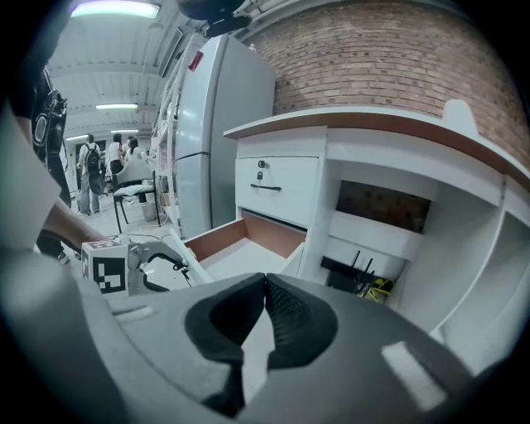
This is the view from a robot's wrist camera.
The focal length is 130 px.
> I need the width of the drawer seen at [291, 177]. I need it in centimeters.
Maybe 17.5 centimeters.
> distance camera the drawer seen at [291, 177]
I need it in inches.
12.6 inches from the camera.
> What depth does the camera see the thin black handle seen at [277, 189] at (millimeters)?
343 millimeters from the camera.
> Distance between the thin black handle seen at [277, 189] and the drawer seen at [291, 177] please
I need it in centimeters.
I'd say 5.2 centimeters.
